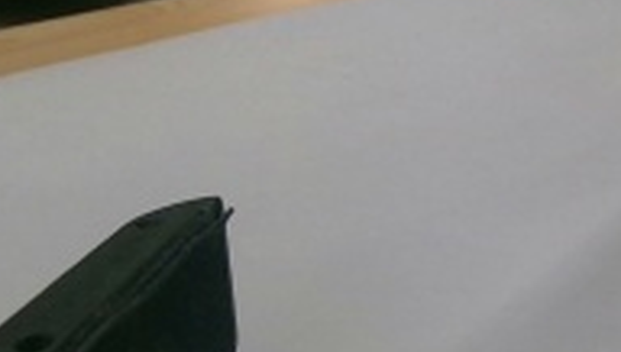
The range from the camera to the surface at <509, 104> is 33.3 cm.
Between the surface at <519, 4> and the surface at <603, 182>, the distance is 17.4 cm.
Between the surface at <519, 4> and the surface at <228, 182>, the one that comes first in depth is the surface at <228, 182>.
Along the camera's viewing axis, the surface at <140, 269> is 8.0 cm out.
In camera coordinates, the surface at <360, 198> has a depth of 28.7 cm.
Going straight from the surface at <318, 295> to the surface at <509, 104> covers 14.7 cm.
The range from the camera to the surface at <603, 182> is 28.2 cm.
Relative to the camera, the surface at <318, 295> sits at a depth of 24.9 cm.
